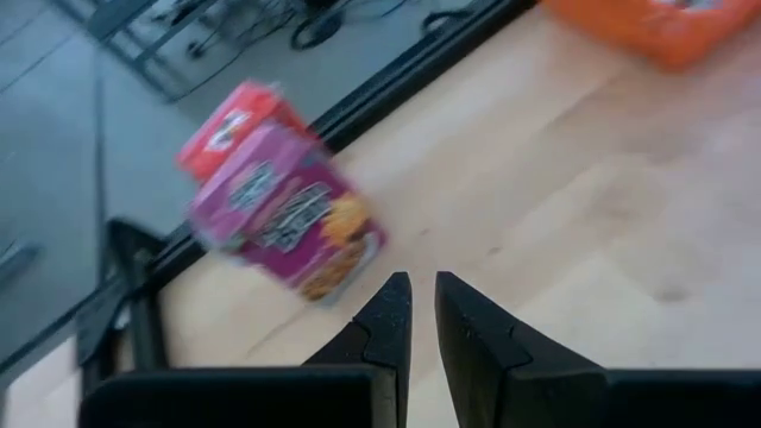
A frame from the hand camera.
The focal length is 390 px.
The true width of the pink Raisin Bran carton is 0.071m.
